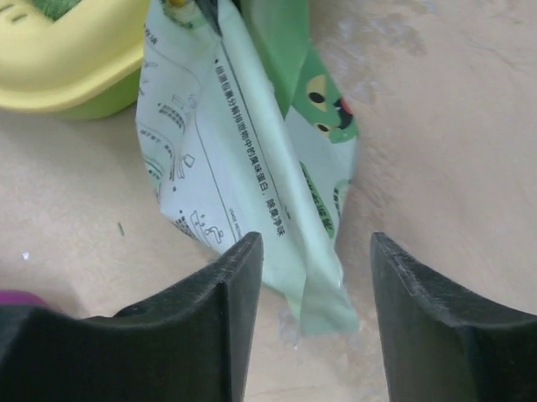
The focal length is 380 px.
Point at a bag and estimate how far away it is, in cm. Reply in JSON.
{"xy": [250, 170], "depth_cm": 20.8}
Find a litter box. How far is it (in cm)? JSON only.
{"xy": [38, 64], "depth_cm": 24.6}
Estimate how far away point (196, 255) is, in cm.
33.0
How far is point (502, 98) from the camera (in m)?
0.404
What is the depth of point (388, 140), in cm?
37.6
